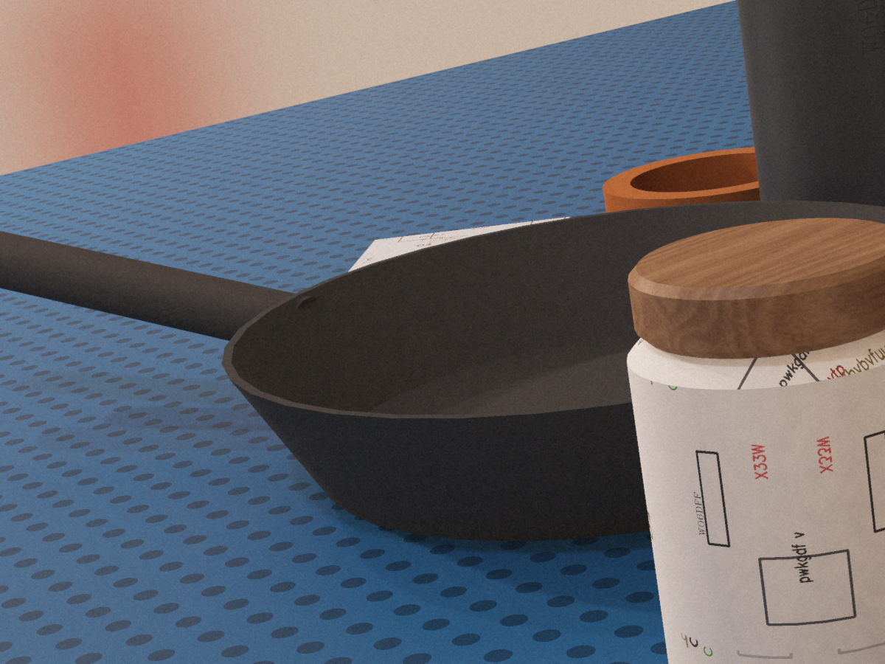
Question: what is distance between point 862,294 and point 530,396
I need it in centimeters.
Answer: 28.4

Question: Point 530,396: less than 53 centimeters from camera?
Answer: No

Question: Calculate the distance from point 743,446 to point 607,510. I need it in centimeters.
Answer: 14.4

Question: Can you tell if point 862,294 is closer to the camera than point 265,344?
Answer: Yes

